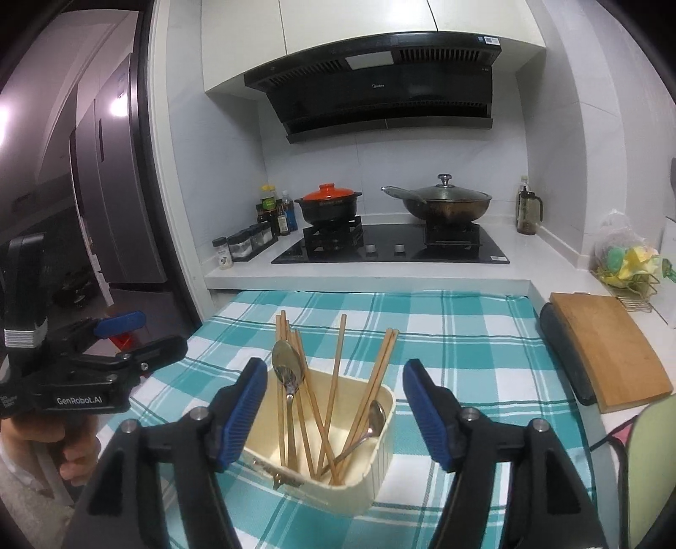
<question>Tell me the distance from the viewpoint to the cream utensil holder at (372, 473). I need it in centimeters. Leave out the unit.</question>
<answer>18.6</answer>
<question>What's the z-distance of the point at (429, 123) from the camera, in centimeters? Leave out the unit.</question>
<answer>80.3</answer>
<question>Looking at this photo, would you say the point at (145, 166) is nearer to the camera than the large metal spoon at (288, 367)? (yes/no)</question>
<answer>no</answer>
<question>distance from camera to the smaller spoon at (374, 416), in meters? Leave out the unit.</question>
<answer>0.228</answer>
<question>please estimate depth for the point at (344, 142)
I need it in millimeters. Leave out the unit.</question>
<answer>1014</answer>
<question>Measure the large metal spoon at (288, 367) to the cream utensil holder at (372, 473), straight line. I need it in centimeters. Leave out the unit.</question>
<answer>14.8</answer>
